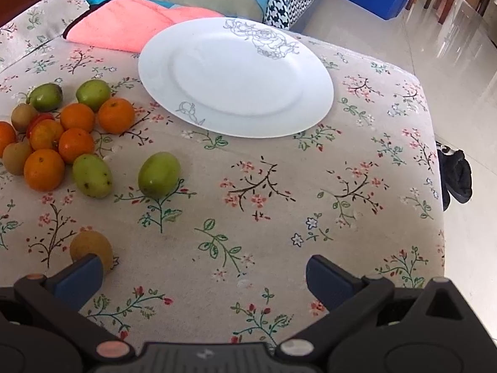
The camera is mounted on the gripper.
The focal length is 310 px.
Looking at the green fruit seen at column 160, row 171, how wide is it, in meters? ~0.028 m.
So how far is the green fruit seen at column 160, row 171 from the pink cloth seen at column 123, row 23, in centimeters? ~24.2 cm.
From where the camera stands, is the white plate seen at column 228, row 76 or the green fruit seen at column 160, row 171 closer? The green fruit.
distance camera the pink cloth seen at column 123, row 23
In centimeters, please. ~34.6 cm.
